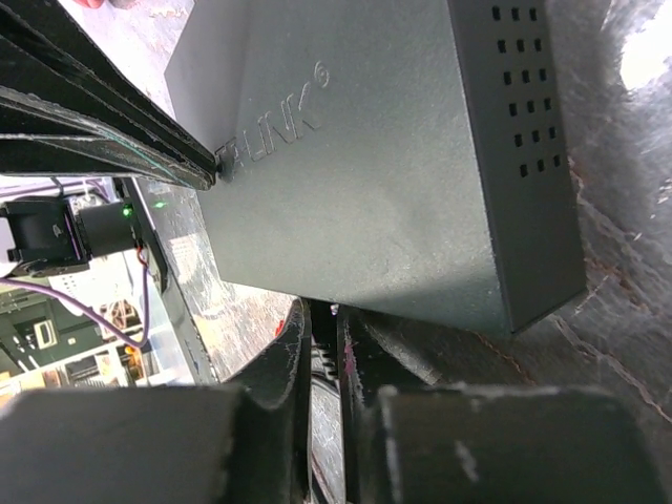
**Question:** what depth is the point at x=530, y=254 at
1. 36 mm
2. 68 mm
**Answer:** 2.

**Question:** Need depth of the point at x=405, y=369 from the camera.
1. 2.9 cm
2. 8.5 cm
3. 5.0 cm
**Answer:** 2.

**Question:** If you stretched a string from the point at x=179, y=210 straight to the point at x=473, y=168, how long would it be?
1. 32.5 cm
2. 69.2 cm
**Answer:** 1.

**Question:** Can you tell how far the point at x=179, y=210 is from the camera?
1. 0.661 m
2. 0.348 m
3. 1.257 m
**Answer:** 2.

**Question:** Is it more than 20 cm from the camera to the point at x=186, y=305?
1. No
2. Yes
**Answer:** 2.

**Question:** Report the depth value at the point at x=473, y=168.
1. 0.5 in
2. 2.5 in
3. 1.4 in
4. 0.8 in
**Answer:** 2.

